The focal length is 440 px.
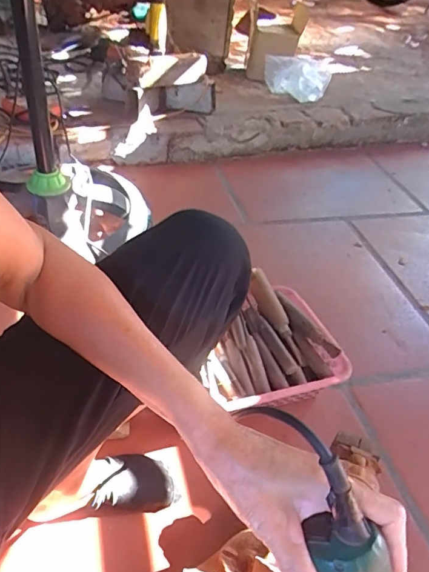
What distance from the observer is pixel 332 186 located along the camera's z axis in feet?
4.49

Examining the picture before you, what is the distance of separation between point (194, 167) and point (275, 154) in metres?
0.29

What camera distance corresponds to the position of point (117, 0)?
225.6 centimetres

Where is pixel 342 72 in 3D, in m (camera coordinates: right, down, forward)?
(0.518, -0.883, 2.178)

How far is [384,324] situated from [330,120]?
855 millimetres

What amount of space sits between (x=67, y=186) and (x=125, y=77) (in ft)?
1.95

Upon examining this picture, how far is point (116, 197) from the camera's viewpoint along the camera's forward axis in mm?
1115

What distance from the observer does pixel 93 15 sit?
235.3cm

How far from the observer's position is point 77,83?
5.492ft

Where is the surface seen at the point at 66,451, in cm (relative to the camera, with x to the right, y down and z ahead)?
(-13.6, 15.3, 37.0)

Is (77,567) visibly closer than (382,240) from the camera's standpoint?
Yes

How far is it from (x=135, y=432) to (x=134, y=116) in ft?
3.39

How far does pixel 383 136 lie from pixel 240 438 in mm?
1607

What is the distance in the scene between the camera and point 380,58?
2.39 meters

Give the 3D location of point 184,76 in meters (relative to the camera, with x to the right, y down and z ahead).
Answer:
(-0.102, -0.583, 1.381)

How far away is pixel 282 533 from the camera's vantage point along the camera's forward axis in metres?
0.26

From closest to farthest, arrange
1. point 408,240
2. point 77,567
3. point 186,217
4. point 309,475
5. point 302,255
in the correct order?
point 309,475 < point 186,217 < point 77,567 < point 302,255 < point 408,240

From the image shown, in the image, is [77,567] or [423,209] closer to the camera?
[77,567]

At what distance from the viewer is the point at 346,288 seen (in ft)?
3.45

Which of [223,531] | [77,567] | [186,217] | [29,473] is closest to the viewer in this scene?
[29,473]

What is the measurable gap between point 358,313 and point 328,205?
0.41m

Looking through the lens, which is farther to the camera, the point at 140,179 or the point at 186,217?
the point at 140,179

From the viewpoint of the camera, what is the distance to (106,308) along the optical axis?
1.137ft
